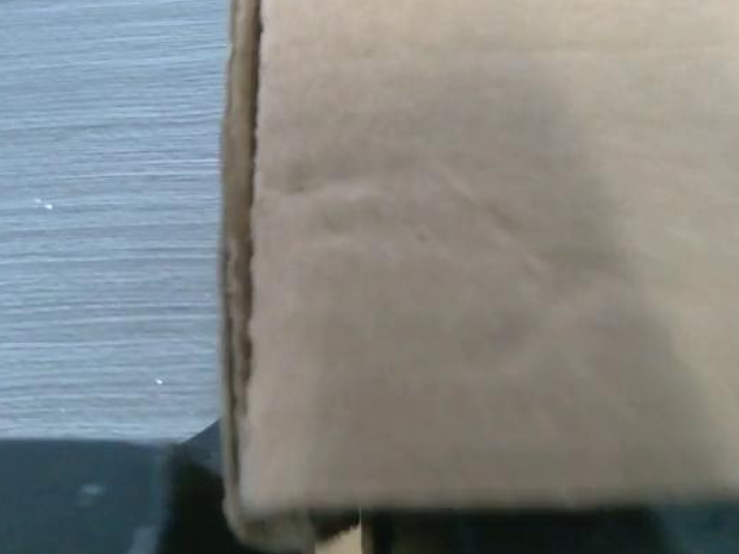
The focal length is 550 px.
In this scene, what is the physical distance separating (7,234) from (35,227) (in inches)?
0.49

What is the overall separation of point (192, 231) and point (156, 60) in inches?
3.73

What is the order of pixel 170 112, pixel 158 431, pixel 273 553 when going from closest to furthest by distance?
pixel 273 553 < pixel 158 431 < pixel 170 112

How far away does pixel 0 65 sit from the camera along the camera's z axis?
10.39 inches

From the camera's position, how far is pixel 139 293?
0.23 m

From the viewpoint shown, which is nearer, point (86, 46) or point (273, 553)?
point (273, 553)

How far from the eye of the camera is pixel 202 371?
0.706 ft

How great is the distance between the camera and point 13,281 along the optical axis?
0.746 ft

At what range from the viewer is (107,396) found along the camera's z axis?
0.21m

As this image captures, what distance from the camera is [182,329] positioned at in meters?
0.22

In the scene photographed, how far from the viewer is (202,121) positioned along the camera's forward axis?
0.25m

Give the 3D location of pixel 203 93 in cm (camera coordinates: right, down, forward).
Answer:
(-7.9, -8.7, 25.9)

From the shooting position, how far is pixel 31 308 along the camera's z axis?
0.733ft

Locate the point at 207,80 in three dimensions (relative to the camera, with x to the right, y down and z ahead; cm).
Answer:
(-7.7, -9.4, 26.1)

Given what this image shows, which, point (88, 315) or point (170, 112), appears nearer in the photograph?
point (88, 315)

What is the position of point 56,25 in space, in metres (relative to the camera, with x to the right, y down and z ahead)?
(-0.158, -0.127, 0.272)

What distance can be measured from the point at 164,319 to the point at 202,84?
11.6 centimetres

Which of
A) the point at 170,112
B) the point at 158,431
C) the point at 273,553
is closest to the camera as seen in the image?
the point at 273,553

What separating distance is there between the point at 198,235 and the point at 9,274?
0.08 meters

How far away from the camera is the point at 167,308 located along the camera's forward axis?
22.4 centimetres

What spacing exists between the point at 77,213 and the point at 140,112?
0.06m

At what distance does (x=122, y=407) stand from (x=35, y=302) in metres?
0.06

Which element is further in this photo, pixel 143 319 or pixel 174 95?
pixel 174 95
